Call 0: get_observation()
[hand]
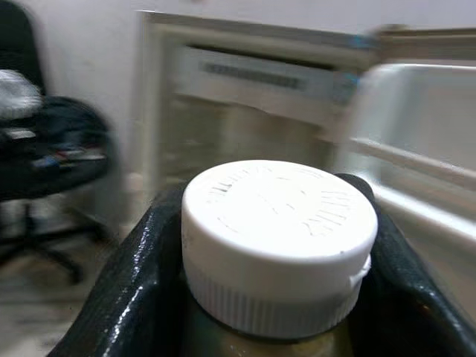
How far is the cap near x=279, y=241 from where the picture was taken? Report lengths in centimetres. 5.5 cm
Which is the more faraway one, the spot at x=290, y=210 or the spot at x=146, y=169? the spot at x=146, y=169
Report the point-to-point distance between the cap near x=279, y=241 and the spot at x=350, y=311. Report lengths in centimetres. 2.9 cm
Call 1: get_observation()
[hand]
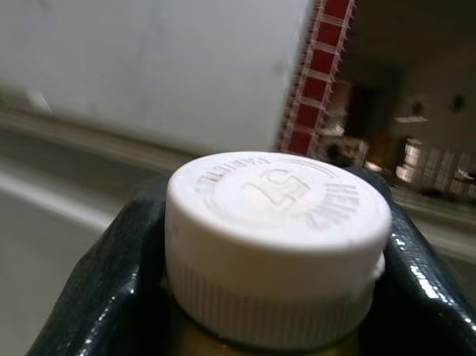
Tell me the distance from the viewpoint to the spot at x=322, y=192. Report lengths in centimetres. 6.7 cm
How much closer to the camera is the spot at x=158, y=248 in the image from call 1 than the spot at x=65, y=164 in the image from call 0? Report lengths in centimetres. 93.1 cm
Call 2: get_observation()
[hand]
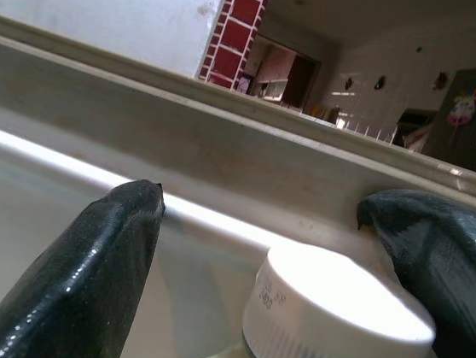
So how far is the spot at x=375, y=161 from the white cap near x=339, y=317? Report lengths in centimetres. 5.0 cm
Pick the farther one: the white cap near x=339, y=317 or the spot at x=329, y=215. the spot at x=329, y=215
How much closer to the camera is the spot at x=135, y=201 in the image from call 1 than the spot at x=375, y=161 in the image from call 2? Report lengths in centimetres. 2.7 cm
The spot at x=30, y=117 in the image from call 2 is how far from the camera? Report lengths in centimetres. 12.7 cm
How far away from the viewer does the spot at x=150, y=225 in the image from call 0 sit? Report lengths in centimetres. 6.6 cm
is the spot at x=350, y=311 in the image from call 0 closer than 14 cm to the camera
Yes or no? yes
